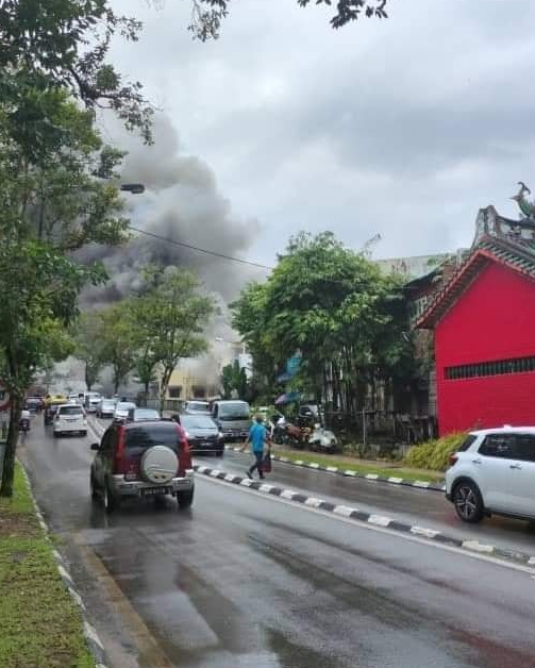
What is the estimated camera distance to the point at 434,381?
27457mm

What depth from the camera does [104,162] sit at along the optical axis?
1805 centimetres

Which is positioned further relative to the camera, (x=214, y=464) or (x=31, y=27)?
(x=214, y=464)

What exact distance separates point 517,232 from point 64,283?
58.7 ft

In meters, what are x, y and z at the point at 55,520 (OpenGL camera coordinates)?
(-3.66, -3.23, -12.81)

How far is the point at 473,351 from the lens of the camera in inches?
843

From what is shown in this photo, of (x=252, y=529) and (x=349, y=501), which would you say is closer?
(x=252, y=529)

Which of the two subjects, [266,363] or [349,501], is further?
[266,363]

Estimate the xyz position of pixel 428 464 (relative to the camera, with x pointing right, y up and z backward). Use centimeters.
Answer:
(459, -372, -2111)

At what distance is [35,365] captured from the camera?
49.4ft

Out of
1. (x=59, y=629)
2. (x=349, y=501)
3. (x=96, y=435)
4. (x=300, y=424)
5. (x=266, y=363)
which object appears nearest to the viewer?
(x=59, y=629)

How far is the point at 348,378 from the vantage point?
2971 cm

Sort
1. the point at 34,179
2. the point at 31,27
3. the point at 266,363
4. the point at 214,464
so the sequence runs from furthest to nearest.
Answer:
1. the point at 266,363
2. the point at 214,464
3. the point at 34,179
4. the point at 31,27

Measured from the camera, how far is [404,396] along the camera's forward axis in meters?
30.0

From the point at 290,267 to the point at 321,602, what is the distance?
21.7m

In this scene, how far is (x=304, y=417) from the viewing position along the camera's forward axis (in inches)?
1249

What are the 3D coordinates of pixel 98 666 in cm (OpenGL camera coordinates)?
(-115, -226, -502)

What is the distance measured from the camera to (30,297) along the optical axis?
30.7 ft

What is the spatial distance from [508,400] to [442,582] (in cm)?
1312

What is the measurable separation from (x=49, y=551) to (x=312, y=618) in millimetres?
4189

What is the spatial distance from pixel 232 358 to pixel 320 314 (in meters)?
53.7

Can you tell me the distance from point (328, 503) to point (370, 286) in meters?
15.6

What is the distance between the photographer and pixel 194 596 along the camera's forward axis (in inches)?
285
